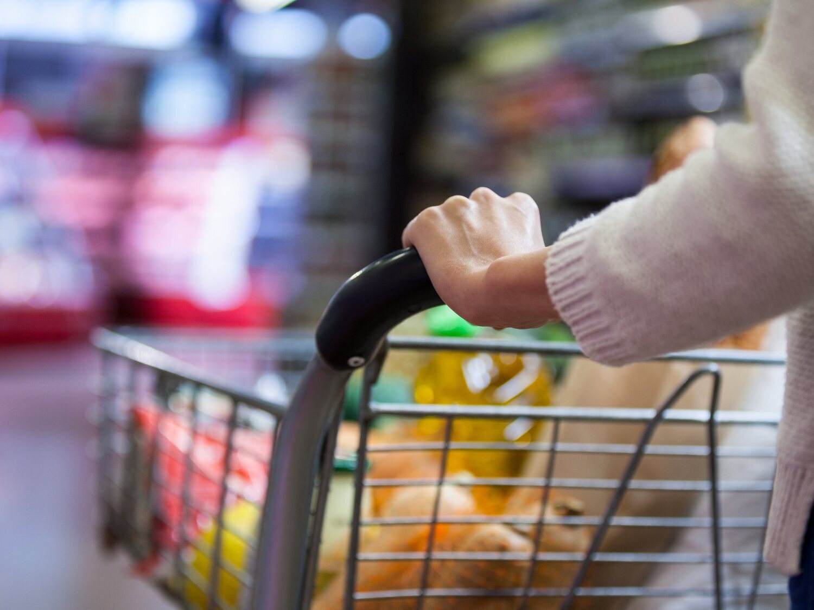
How long is the ribbed knit cuff at (x=581, y=296), measured along its longest visible side?
88 mm

